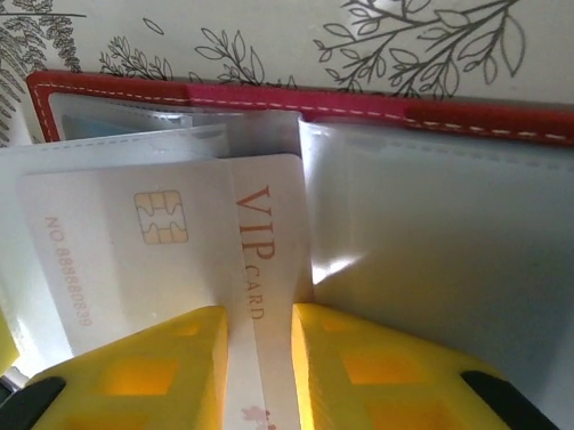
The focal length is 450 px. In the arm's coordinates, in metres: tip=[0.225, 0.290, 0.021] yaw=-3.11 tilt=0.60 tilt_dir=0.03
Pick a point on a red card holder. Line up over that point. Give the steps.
Red card holder: pixel (369, 113)
Spot straight below the gripper: (263, 325)
Offset right in the image ≈ 0.015 m
Offset up in the image ≈ 0.048 m
Image right, in the arm's axes = (cos(yaw), sin(yaw)) = (cos(-3.11), sin(-3.11)) = (-1.000, -0.032)
Image up, in the arm's axes = (-sin(yaw), cos(yaw)) = (0.032, -1.000)
Move = offset right × image right + offset up × image up = 0.015 × (-1.000, -0.032) + 0.048 × (0.032, -1.000) = (-0.013, -0.048) m
New position = tip + move = (0.225, 0.290) + (-0.013, -0.048) = (0.212, 0.242) m
Distance to move = √((-0.013)² + (-0.048)²) = 0.050 m
Lined up already (within 0.02 m)? 0.050 ≥ 0.02, so no
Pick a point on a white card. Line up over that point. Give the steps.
White card: pixel (105, 253)
Spot straight below the gripper: (263, 325)
Offset right in the image ≈ -0.032 m
Offset up in the image ≈ 0.014 m
Image right, in the arm's axes = (cos(yaw), sin(yaw)) = (cos(-3.11), sin(-3.11)) = (-1.000, -0.032)
Image up, in the arm's axes = (-sin(yaw), cos(yaw)) = (0.032, -1.000)
Move = offset right × image right + offset up × image up = -0.032 × (-1.000, -0.032) + 0.014 × (0.032, -1.000) = (0.032, -0.013) m
New position = tip + move = (0.225, 0.290) + (0.032, -0.013) = (0.257, 0.277) m
Distance to move = √(0.032² + (-0.013)²) = 0.035 m
Lined up already (within 0.02 m)? 0.035 ≥ 0.02, so no
